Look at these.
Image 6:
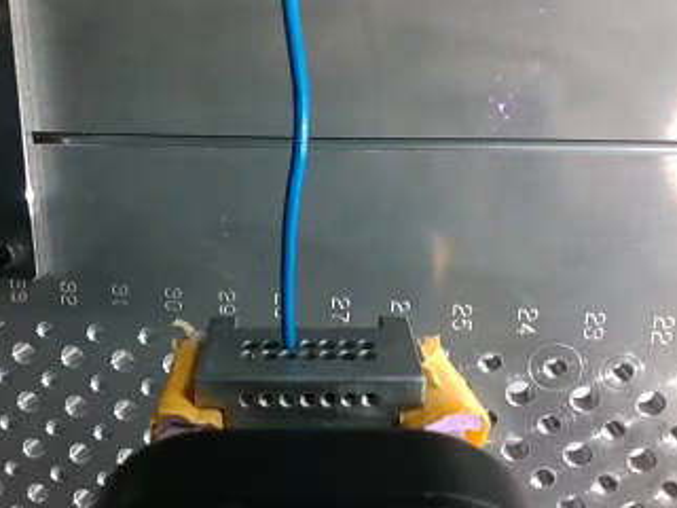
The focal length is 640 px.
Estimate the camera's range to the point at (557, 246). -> Around 202 mm.
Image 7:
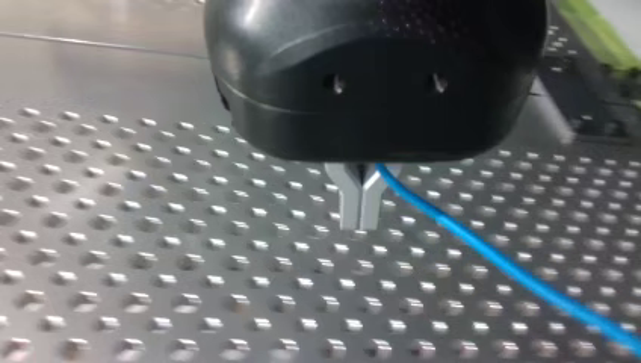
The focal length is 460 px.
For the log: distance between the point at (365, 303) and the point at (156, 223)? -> Around 105 mm.
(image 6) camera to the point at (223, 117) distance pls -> Around 206 mm.
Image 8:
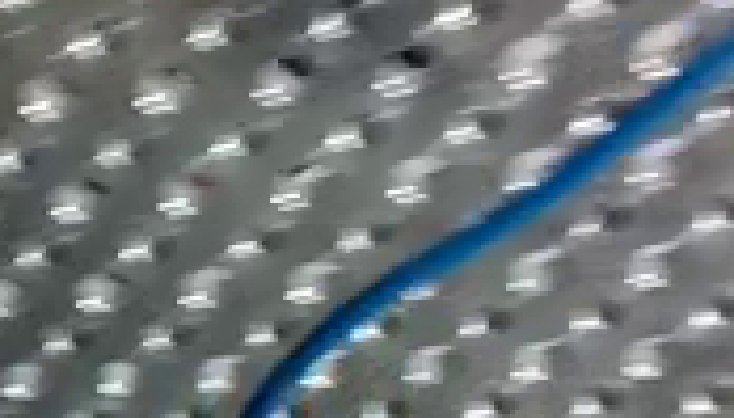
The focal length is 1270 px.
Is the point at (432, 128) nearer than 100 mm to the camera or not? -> No.
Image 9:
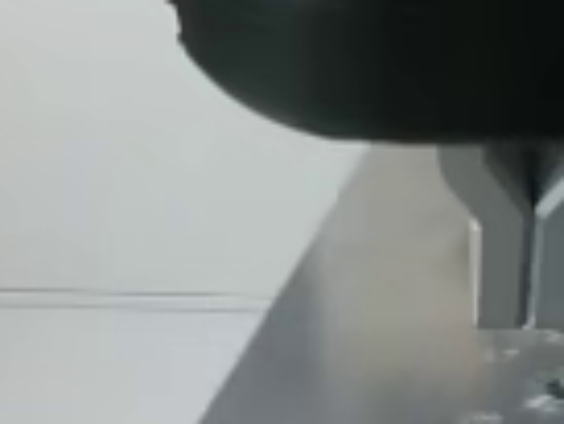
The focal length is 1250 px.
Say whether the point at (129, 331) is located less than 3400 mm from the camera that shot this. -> Yes.
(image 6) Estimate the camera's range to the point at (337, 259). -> Around 212 mm.
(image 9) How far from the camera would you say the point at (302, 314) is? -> Around 247 mm.
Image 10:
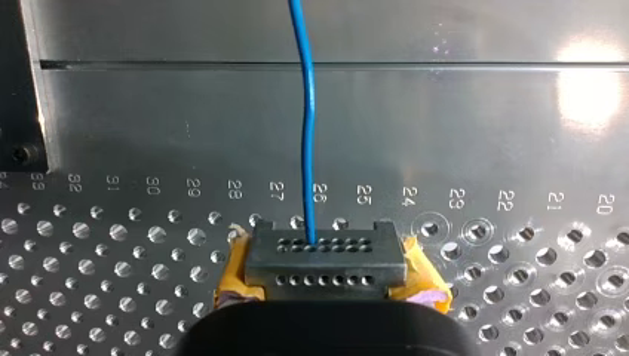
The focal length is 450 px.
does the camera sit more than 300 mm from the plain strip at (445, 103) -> No.
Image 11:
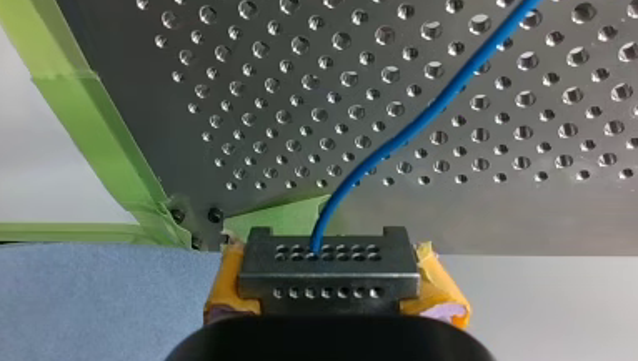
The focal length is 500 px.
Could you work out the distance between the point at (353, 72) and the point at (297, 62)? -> Around 28 mm.
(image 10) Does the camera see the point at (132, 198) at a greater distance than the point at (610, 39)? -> Yes.
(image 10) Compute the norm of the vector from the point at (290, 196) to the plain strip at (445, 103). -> Around 79 mm.
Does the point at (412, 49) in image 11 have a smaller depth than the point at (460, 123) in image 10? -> No.
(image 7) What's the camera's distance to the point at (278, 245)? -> Around 222 mm.
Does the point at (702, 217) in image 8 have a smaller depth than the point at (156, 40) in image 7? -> Yes.
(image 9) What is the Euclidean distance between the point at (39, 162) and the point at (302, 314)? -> Around 1333 mm.
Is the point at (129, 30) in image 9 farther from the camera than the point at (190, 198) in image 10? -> Yes.
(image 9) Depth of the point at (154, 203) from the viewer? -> Around 1522 mm.
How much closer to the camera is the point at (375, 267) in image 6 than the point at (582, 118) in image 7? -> 125 mm.
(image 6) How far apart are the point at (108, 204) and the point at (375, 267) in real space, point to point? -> Around 95 mm.
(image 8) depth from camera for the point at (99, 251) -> Around 230 mm.
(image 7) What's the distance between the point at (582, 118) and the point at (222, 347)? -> Around 298 mm.
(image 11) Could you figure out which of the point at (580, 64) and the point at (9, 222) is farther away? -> The point at (9, 222).
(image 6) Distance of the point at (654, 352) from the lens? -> Around 206 mm.
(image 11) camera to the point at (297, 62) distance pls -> Around 249 mm.
